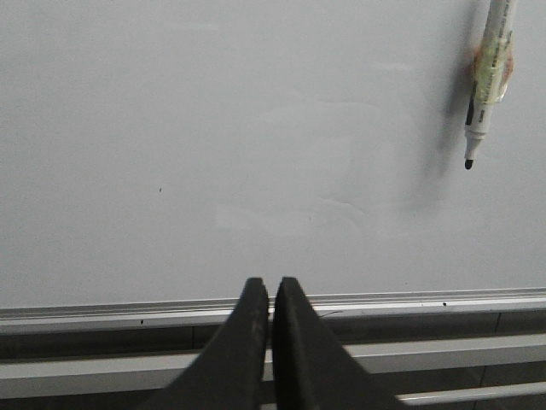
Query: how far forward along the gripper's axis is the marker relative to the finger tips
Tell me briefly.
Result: 0.194 metres.
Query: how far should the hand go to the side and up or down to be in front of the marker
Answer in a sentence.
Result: You'd go 0.148 metres to the right and 0.040 metres up.
